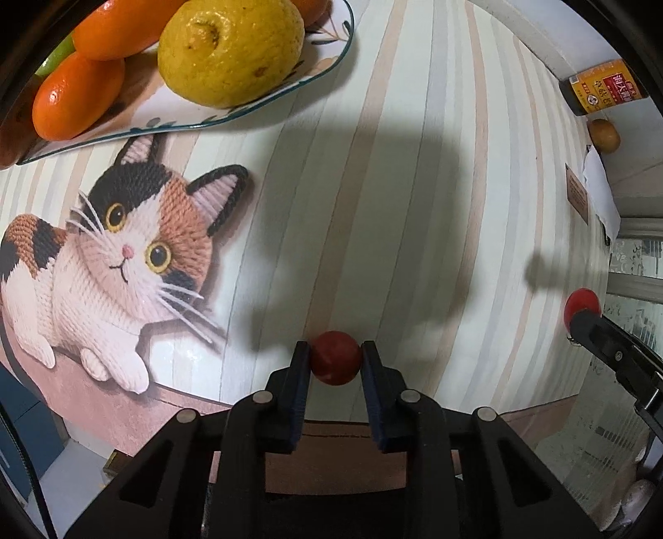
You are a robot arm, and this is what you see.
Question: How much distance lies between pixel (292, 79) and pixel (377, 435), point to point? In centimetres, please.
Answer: 14.8 cm

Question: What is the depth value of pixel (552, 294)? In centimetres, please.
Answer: 17.7 cm

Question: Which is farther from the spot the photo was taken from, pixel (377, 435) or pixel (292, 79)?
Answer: pixel (292, 79)

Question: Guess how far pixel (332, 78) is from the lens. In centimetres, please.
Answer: 11.6 cm

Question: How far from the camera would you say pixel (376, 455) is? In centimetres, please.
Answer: 14.9 cm

